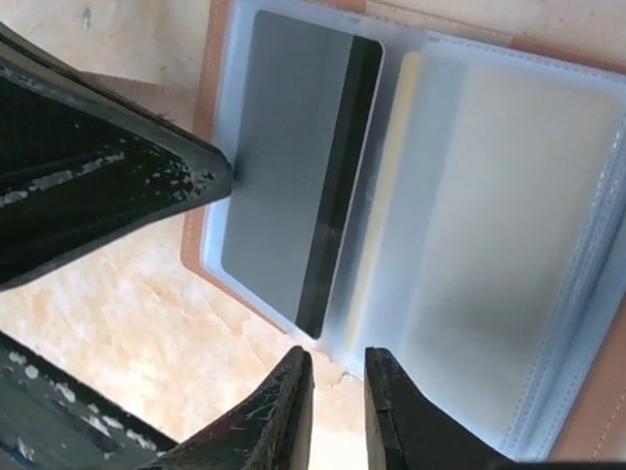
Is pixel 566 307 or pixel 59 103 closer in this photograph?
pixel 566 307

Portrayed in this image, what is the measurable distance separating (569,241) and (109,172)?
125 millimetres

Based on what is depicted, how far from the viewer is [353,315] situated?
173 mm

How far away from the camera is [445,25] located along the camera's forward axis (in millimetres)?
157

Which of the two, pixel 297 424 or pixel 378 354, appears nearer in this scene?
pixel 297 424

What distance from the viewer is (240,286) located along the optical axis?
0.203m

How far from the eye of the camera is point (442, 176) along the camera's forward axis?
148 millimetres

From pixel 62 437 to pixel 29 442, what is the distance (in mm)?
36

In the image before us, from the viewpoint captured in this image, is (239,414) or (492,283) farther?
(492,283)

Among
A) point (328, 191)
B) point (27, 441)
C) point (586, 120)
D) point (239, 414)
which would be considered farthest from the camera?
point (27, 441)

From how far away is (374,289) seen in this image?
16.7 centimetres

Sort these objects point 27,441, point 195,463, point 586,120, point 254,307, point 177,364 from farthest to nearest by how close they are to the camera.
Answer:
point 27,441, point 177,364, point 254,307, point 586,120, point 195,463

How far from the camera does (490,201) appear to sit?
0.141 m

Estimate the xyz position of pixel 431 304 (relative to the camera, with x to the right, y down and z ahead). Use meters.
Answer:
(0.031, 0.018, 0.155)

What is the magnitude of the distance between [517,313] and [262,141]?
0.302 ft

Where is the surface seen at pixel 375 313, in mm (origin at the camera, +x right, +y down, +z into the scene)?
(18, 22, 167)

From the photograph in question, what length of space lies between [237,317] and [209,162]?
6.2cm

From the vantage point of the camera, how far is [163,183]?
185mm

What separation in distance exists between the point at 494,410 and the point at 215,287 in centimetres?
11.6

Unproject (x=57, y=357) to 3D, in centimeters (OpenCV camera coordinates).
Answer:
(-12.8, 6.2, 30.8)

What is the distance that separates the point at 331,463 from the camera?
203 millimetres

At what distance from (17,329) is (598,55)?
1.014 feet

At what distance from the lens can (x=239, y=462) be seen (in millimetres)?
78
